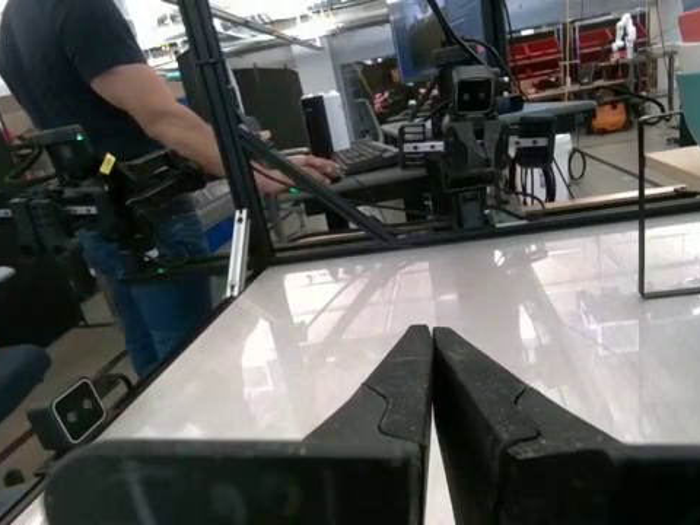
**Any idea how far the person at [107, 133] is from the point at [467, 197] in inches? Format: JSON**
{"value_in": 27}

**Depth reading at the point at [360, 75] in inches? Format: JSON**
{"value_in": 163}

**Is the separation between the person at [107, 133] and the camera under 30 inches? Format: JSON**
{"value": false}

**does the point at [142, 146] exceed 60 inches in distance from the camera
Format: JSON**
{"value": false}

